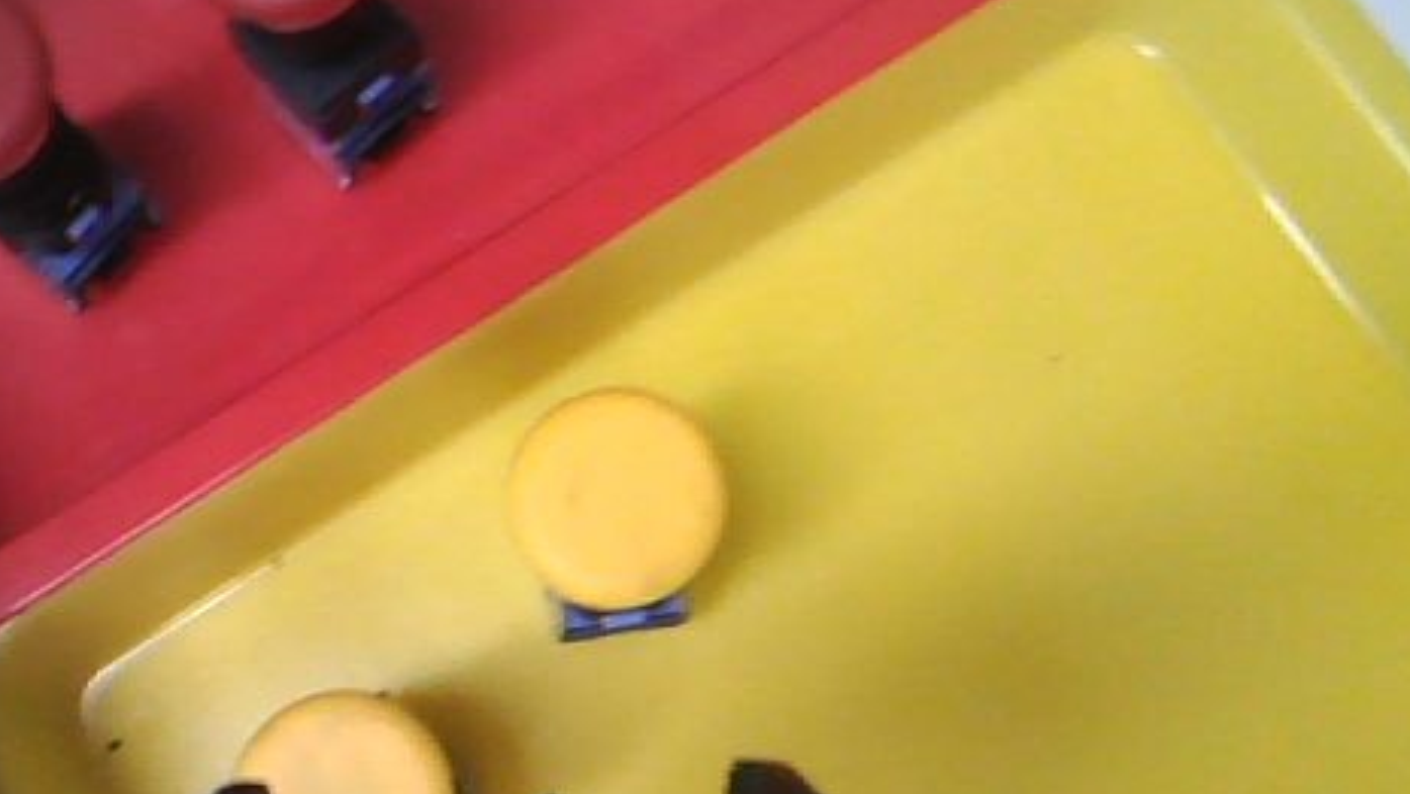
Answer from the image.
To reach the yellow tray seen at (x=1068, y=337), does the yellow-capped button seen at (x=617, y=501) need to go left or right, judging by the image?
right

The yellow-capped button doesn't move. Which direction in the frame, up or down, does the yellow tray seen at (x=1068, y=337) have to travel to reach it?
down

Would a 8 cm gap between the fingers be wide enough for the yellow-capped button?
yes

